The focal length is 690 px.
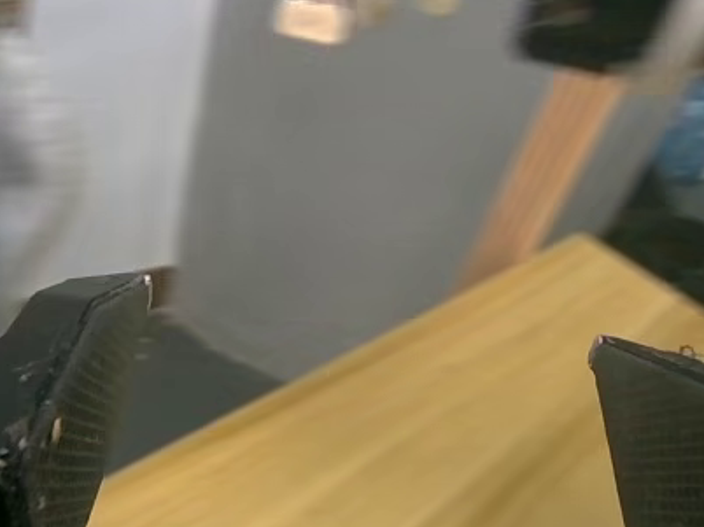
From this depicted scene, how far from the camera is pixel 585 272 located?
518mm

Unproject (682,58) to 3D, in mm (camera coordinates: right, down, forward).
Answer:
(87, -54, 187)

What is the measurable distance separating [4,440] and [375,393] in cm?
28.0

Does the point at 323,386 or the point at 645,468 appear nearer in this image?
the point at 645,468

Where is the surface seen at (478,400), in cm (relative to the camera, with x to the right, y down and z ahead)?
(6.6, 7.1, 36.3)

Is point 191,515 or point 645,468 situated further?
point 191,515

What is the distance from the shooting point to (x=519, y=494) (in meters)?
0.329

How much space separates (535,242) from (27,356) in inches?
17.98

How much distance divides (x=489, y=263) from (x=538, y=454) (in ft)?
0.592

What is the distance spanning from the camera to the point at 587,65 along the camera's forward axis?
0.195 metres

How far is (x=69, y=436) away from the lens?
68mm

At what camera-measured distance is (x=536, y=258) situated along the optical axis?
50.3 centimetres

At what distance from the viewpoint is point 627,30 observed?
18.3cm

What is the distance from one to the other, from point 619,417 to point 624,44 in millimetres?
123

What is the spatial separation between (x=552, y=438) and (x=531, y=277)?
142mm

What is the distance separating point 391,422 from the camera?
0.325 m

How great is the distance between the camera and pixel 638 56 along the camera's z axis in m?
0.189

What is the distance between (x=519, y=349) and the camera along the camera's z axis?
1.345 ft

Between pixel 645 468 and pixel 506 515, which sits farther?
pixel 506 515

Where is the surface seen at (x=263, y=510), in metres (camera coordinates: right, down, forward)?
(-0.035, 0.097, 0.270)

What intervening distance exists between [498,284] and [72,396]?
1.332 ft
